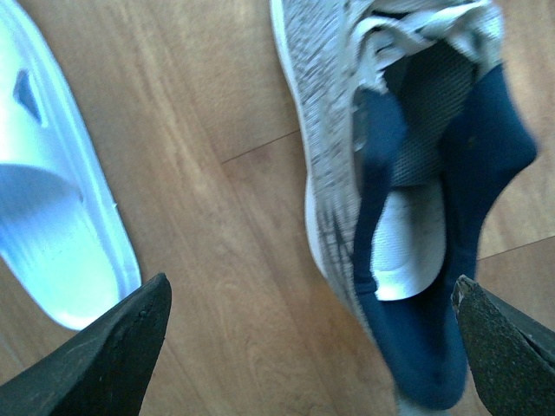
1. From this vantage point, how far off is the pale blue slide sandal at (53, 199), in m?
0.227m.
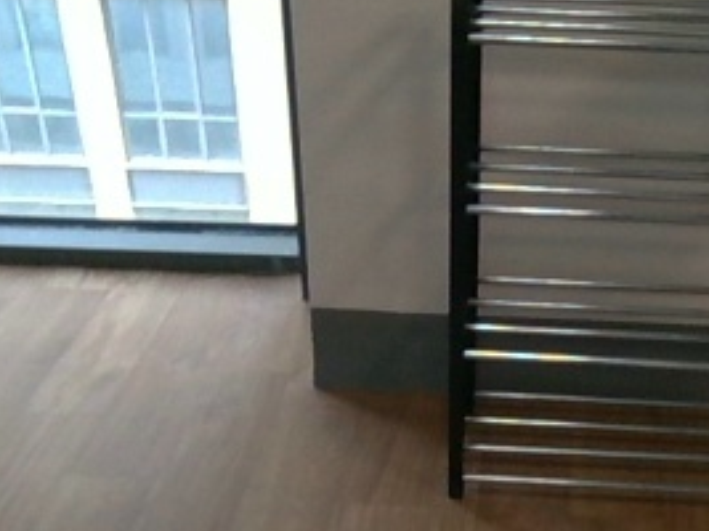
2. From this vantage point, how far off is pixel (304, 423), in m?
1.222m.
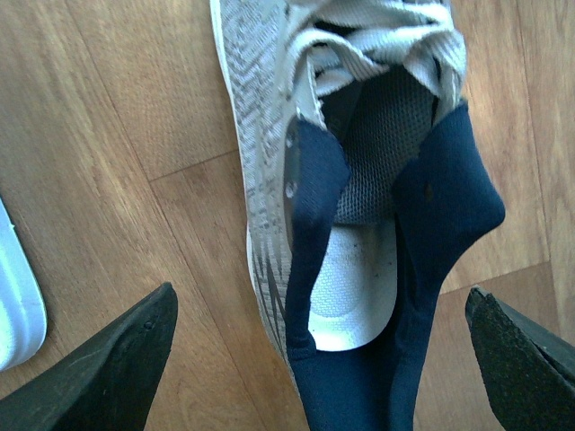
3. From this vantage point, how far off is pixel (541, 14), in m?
0.185m.
